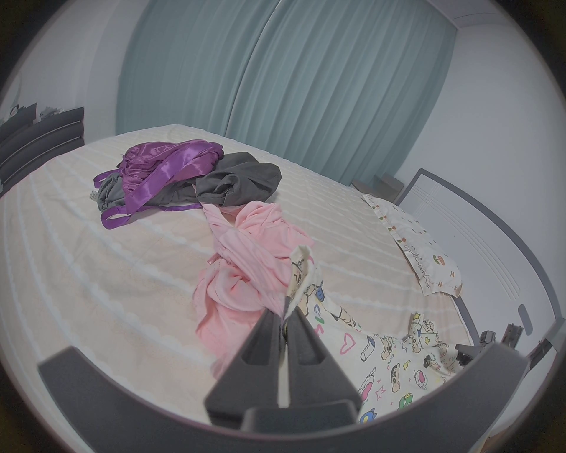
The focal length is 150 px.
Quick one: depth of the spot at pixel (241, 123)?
116.6 centimeters.

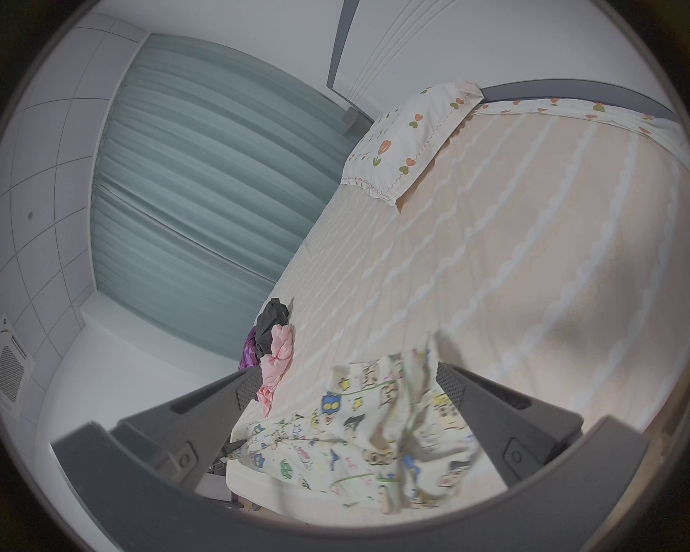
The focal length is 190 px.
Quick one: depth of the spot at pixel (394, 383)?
20.8 centimeters.

